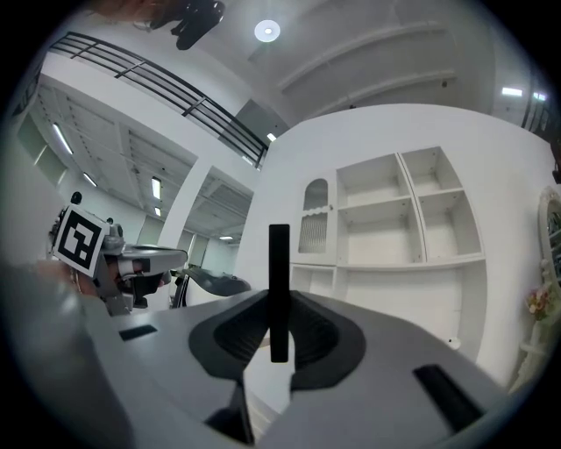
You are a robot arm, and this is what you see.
1. So how far away from us is the spot at pixel 266,254 in this picture?
About 1.34 m
2. So how far away from us is the spot at pixel 161,198 in this picture?
About 3.14 m
3. So how far away from us is the spot at pixel 308,205 in this picture?
About 0.87 m
4. So how far away from us is the spot at pixel 257,109 in this picture?
About 3.08 m
5. So how far away from us is the spot at pixel 375,187 in this picture?
About 0.83 m
6. So how far away from us is the spot at pixel 264,158 in this picture?
About 2.59 m
